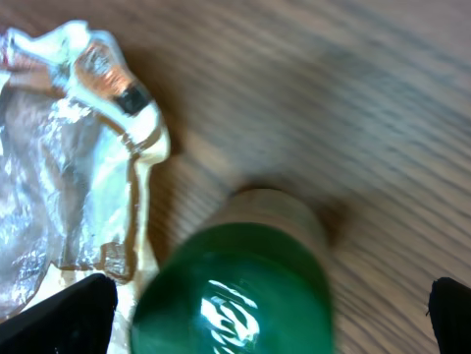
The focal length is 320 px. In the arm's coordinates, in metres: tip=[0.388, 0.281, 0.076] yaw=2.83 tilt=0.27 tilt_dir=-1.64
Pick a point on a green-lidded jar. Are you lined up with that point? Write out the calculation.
Green-lidded jar: pixel (236, 299)
Spot straight below the gripper: (278, 292)
Offset right in the picture: about -0.010 m
Offset up in the picture: about 0.003 m
Picture right, in the arm's axes = (cos(yaw), sin(yaw)) = (cos(2.83), sin(2.83)) = (-0.952, 0.307)
Picture up, in the arm's axes = (-sin(yaw), cos(yaw)) = (-0.307, -0.952)
Move = offset right * picture right + offset up * picture up = -0.010 * (-0.952, 0.307) + 0.003 * (-0.307, -0.952) = (0.009, -0.006) m
Goal = tip + move = (0.388, 0.281) + (0.009, -0.006) = (0.397, 0.275) m
Length of the move = sqrt(0.009^2 + (-0.006)^2) = 0.011 m
Lined up (within 0.02 m)? 0.011 < 0.02, so yes
